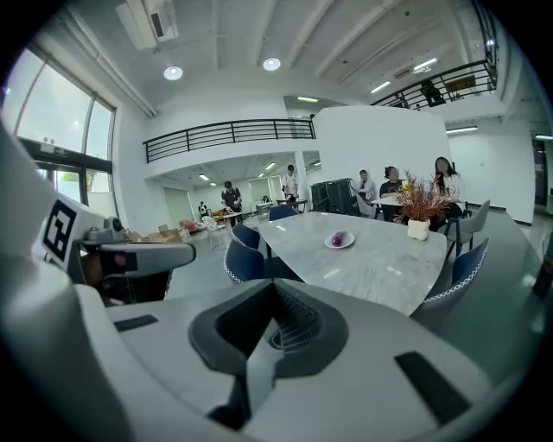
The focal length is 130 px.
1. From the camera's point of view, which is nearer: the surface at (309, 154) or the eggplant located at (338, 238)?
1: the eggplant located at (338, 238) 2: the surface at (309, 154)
1: the eggplant located at (338, 238)
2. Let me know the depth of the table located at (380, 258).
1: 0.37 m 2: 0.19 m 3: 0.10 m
1: 0.37 m
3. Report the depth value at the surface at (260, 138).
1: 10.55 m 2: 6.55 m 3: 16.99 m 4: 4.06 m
4: 4.06 m
